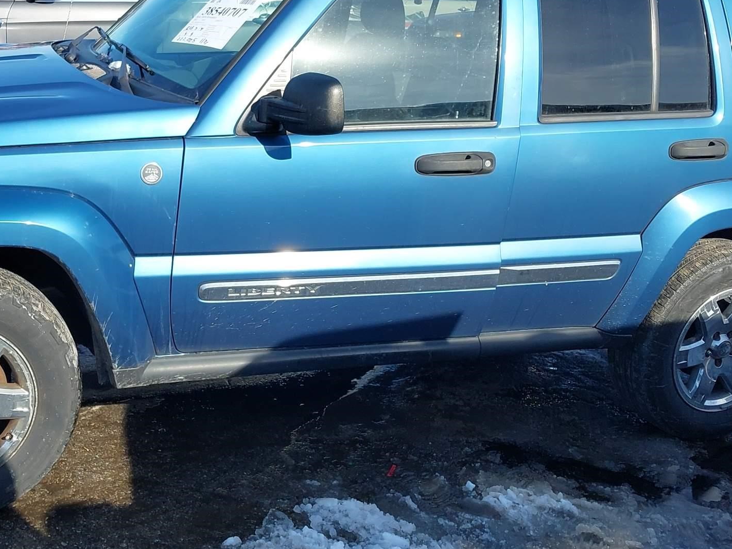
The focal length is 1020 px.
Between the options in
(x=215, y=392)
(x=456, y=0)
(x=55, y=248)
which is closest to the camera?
(x=55, y=248)

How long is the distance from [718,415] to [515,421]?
0.85m

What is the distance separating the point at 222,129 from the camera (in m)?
3.36

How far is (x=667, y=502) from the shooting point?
13.5ft

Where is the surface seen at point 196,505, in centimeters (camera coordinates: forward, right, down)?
(362, -60, 82)

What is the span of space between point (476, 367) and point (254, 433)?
141 centimetres

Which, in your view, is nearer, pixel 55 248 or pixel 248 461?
pixel 55 248

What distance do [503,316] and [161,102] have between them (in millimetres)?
1537

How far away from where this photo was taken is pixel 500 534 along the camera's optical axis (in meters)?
3.69

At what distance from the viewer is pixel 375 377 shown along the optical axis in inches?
194

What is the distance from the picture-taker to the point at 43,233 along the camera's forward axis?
314cm

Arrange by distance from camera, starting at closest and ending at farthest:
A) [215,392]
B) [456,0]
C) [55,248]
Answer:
[55,248] → [456,0] → [215,392]

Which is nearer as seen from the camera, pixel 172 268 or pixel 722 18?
pixel 172 268

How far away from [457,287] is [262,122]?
99 cm

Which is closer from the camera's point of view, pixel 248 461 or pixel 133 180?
pixel 133 180

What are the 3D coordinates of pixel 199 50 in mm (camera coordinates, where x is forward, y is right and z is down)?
(3711, -615, -831)

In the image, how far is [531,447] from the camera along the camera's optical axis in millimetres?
4401

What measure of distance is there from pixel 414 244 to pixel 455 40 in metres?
0.77

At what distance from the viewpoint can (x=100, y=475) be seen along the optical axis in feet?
12.3

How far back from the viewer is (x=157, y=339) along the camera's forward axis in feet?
11.3

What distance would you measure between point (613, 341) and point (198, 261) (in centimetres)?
184

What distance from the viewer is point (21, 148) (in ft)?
10.4

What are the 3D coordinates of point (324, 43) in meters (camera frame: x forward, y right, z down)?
(3.52, -0.14, -0.80)
